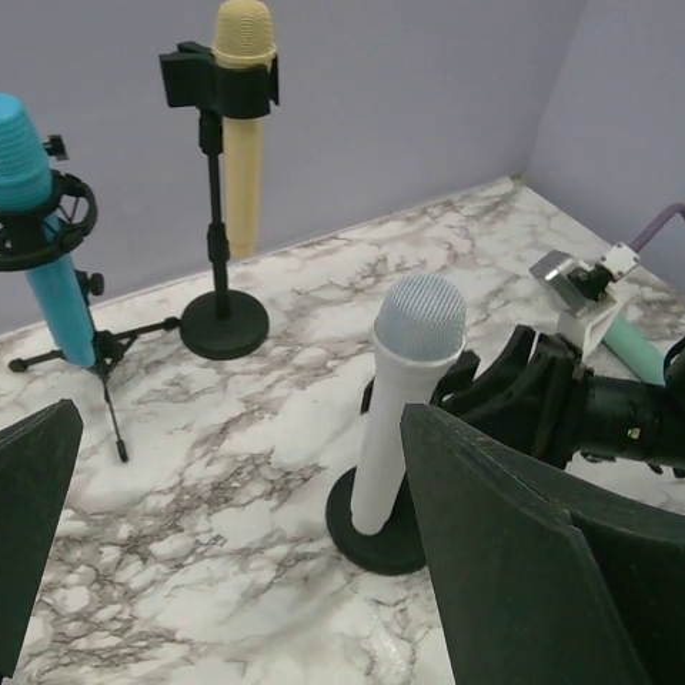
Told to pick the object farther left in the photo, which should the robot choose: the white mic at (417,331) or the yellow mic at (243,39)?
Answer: the yellow mic
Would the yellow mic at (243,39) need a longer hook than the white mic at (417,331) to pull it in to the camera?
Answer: yes
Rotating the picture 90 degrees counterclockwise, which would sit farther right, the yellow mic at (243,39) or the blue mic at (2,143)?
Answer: the blue mic
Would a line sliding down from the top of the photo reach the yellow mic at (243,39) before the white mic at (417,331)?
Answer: yes
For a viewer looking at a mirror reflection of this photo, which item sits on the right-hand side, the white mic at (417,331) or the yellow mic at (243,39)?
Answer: the yellow mic
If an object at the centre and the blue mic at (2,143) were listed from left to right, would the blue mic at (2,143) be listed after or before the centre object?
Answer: before
